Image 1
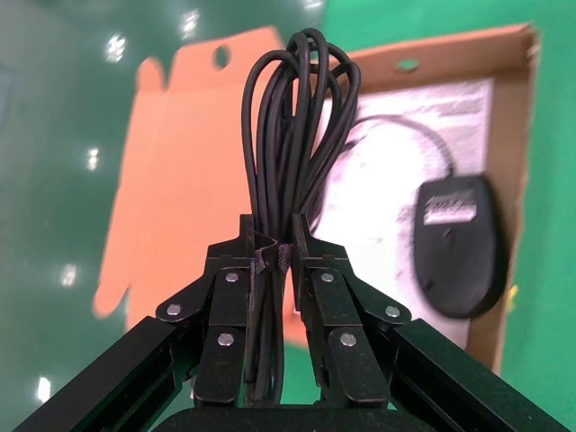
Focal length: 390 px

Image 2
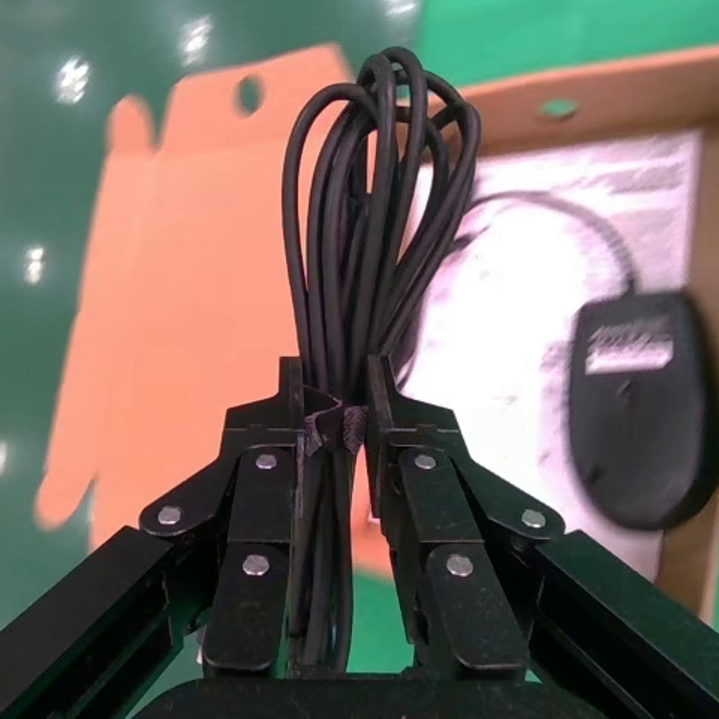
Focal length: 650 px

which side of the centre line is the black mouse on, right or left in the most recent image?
right
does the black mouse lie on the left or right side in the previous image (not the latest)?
right
